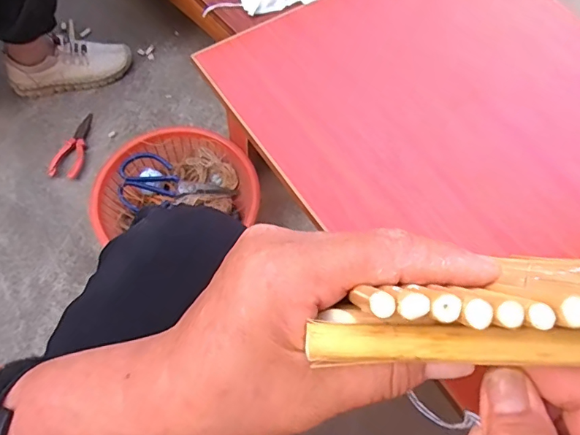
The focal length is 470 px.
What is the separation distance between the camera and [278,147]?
647 mm

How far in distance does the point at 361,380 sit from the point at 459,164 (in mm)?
512

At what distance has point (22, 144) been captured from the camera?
903 millimetres

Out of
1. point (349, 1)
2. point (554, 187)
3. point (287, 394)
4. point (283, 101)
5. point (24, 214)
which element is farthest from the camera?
point (24, 214)

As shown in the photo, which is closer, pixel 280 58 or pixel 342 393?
pixel 342 393

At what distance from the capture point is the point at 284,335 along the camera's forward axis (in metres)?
0.152

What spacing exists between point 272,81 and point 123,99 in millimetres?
423

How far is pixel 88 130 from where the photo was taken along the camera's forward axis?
3.019ft

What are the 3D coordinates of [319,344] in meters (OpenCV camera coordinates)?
(0.009, 0.040, 0.145)

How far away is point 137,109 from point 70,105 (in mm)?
133

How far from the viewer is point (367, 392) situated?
0.520 ft

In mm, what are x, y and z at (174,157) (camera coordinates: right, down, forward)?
(-213, -111, 860)

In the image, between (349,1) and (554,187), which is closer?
(554,187)

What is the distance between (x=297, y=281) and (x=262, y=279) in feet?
0.038

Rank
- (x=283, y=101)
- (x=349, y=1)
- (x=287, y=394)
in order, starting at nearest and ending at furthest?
(x=287, y=394) → (x=283, y=101) → (x=349, y=1)

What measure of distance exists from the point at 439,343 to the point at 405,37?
0.676m

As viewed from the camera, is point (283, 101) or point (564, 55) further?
point (564, 55)

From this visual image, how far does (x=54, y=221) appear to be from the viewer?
0.838m

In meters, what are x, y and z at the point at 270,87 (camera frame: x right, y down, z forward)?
(-0.028, -0.188, 0.673)

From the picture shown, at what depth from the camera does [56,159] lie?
2.855 feet

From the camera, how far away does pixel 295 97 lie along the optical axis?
673mm

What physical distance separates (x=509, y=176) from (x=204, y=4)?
0.600 meters

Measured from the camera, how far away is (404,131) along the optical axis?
0.650 metres
